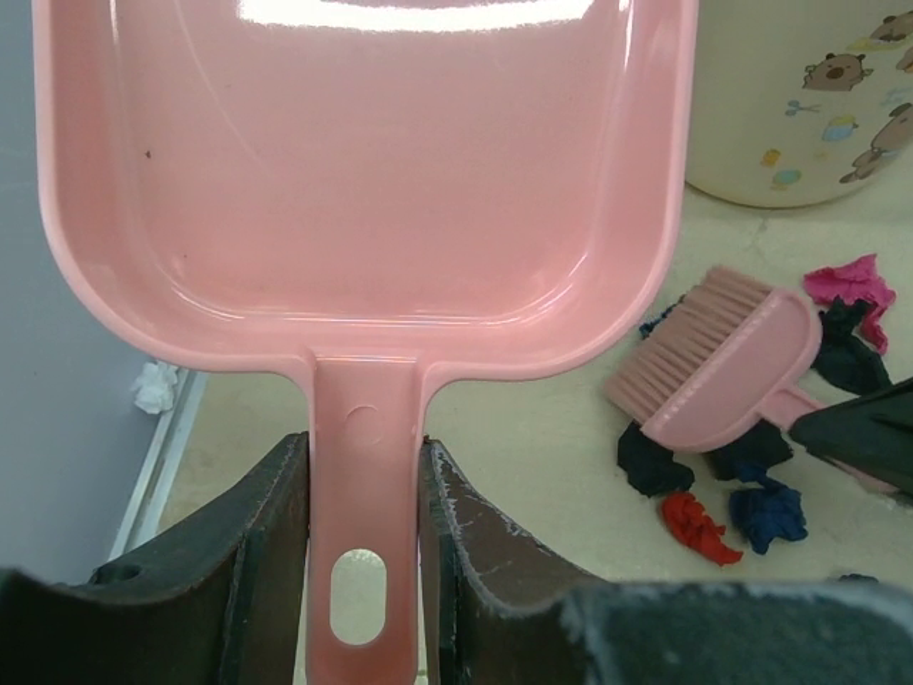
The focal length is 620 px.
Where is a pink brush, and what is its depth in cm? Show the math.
Location: (705, 381)
Edges: (666, 446), (802, 298)
Size in the image = √((802 - 666)² + (446 - 298)²) = 201 px
True size ≈ 11.1 cm
Distance = focal length × true size / size in the image = 620 × 11.1 / 201 = 34.2 cm
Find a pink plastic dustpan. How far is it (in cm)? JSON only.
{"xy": [360, 181], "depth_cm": 15.5}
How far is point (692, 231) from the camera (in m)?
0.50
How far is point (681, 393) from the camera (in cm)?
36.4
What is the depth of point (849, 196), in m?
0.49
